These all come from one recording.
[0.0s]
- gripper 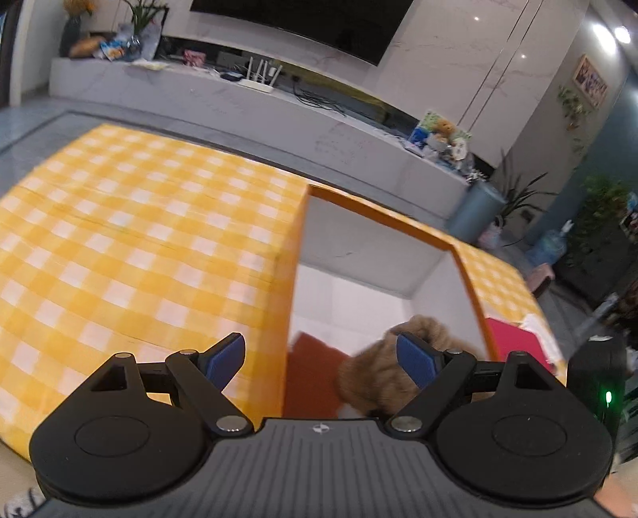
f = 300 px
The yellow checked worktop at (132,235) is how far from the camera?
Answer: From the lens, the yellow checked worktop at (132,235) is about 0.32 m away.
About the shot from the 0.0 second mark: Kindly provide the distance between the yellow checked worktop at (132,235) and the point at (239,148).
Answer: The estimated distance from the point at (239,148) to the yellow checked worktop at (132,235) is 1.35 m.
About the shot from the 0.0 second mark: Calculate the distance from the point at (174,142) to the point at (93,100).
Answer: distance from the point at (174,142) to the point at (93,100) is roughly 1.73 m
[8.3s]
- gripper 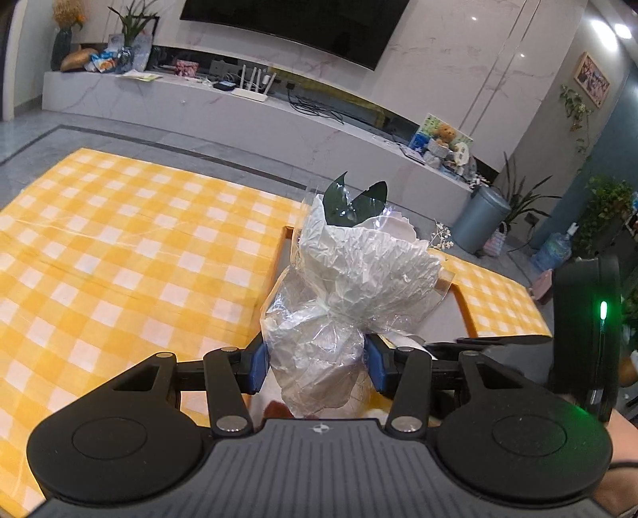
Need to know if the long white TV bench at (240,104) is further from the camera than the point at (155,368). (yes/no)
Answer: Yes.
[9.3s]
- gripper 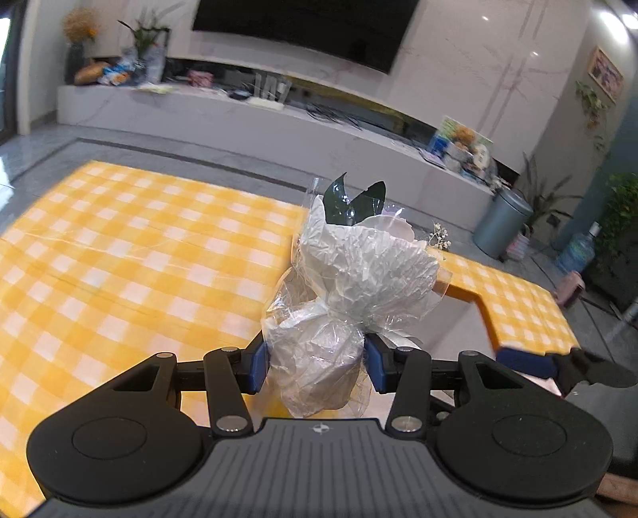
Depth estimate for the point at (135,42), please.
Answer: In this image, the depth of the point at (135,42) is roughly 1.19 m.
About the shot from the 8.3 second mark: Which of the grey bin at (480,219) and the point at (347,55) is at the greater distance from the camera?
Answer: Between the grey bin at (480,219) and the point at (347,55), the one lying at greater depth is the grey bin at (480,219).
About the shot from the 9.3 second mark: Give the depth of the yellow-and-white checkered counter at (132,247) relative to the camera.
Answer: Relative to the camera, the yellow-and-white checkered counter at (132,247) sits at a depth of 0.35 m.
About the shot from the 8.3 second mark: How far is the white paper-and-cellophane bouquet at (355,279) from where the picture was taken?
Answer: The distance between the lens and the white paper-and-cellophane bouquet at (355,279) is 0.11 m.
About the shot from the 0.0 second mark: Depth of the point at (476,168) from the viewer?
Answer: Seen from the camera, the point at (476,168) lies at a depth of 1.93 m.
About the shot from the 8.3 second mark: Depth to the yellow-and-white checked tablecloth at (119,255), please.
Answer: The distance between the lens and the yellow-and-white checked tablecloth at (119,255) is 0.32 m.
